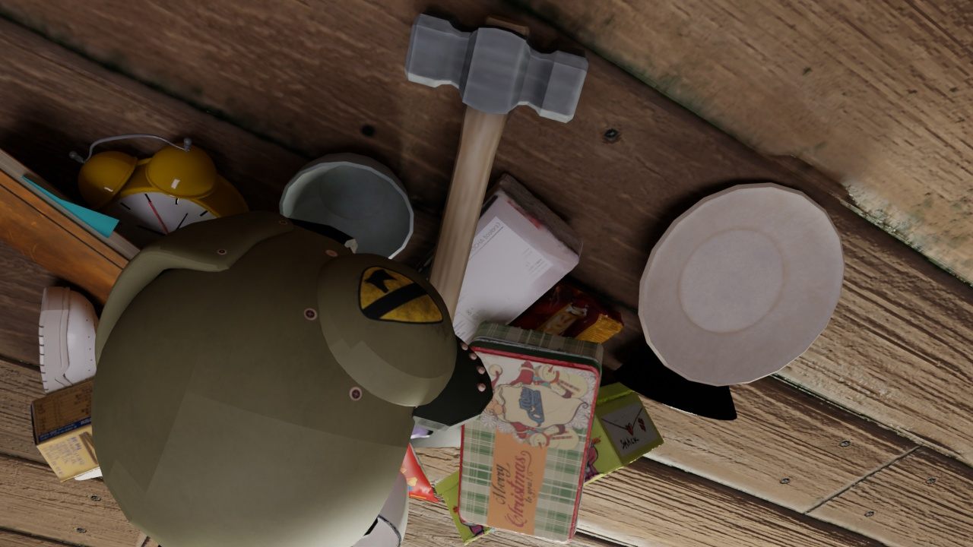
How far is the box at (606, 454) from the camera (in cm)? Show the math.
Endpoints: (452, 519), (645, 408)
True span ≈ 23.9 cm
Span in pixels = √((645 − 452)² + (519 − 408)²) = 223 px
Focal length ≈ 700 px
Distance from the camera = focal length × true span ÷ span in pixels = 700 × 23.9 ÷ 223 = 75.0 cm
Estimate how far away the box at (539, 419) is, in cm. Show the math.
Endpoints: (539, 332), (506, 530)
True span ≈ 17.9 cm
Span in pixels = √((539 − 506)² + (530 − 332)²) = 201 px
Distance from the camera = focal length × true span ÷ span in pixels = 700 × 17.9 ÷ 201 = 62.3 cm
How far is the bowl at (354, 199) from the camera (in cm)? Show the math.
Endpoints: (291, 178), (410, 238)
True span ≈ 10.9 cm
Span in pixels = √((410 − 291)² + (238 − 178)²) = 133 px
Distance from the camera = focal length × true span ÷ span in pixels = 700 × 10.9 ÷ 133 = 57.4 cm
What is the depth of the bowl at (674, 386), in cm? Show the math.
Endpoints: (625, 360), (736, 418)
True span ≈ 12.3 cm
Span in pixels = √((736 − 625)² + (418 − 360)²) = 125 px
Distance from the camera = focal length × true span ÷ span in pixels = 700 × 12.3 ÷ 125 = 68.9 cm
